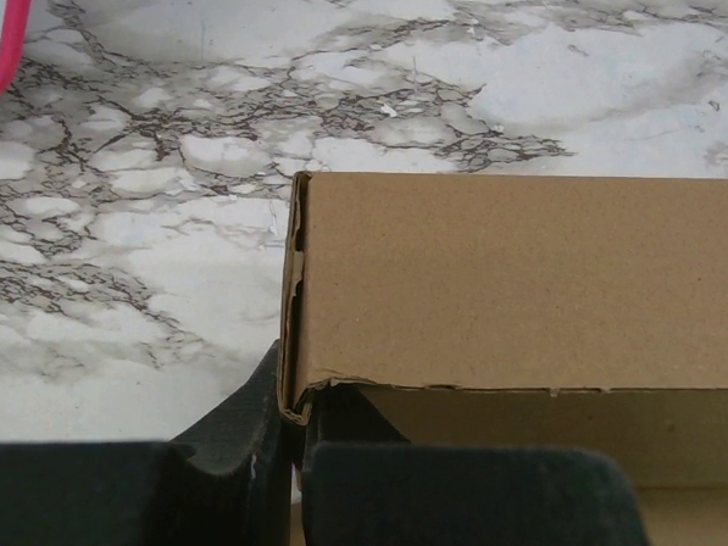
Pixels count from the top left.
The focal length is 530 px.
For this image, determine the depth of the surface at column 243, row 279. In inches, please. Leave out the unit.

8

Let me know the depth of the folded panel near column 565, row 278. In inches, please. Leave out the unit.

4

Any idea how far the surface at column 53, row 98 is from the folded panel near column 565, row 278? In inches, please. Leave out the unit.

9

Say how far the surface at column 49, row 416 is from the surface at column 516, row 101. In inches, please. Leave out the unit.

10

